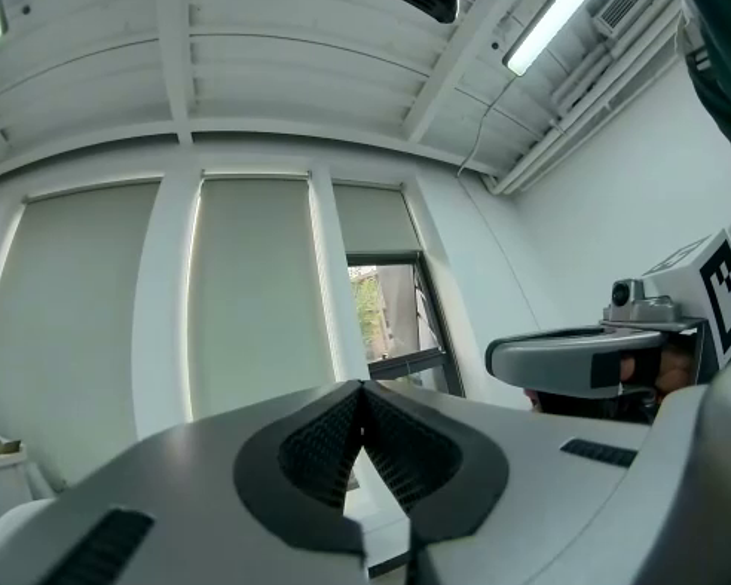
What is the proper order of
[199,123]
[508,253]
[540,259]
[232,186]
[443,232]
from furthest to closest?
[540,259], [508,253], [443,232], [232,186], [199,123]

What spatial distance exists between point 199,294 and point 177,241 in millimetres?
295

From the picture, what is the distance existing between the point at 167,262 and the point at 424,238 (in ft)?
5.234

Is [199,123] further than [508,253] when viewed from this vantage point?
No

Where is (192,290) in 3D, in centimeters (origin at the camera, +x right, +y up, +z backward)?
(-89.6, -0.1, -98.9)

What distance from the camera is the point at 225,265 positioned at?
1087 mm

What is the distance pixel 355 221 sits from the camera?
1.476 metres

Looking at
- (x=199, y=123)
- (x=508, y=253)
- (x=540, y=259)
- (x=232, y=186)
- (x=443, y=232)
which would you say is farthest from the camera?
(x=540, y=259)

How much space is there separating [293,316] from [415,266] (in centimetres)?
96.3

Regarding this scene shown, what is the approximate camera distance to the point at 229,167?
116.3 centimetres

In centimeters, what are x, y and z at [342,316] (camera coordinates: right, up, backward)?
(-10.8, -11.6, -104.9)

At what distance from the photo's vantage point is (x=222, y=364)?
3.130ft

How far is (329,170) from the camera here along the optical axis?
1.310 m

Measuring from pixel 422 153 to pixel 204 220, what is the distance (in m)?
1.639

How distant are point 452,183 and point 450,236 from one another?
2.058ft

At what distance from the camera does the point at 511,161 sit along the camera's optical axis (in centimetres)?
193.7

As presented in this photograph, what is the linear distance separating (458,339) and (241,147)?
1.870m

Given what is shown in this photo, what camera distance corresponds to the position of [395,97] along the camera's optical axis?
3.975 ft

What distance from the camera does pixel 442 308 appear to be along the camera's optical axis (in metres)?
1.542

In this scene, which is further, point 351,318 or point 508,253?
point 508,253

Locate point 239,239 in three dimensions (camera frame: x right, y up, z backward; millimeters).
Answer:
(-716, 295, -1153)

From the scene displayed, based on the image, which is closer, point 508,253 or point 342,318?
point 342,318

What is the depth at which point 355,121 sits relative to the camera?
4.300 ft
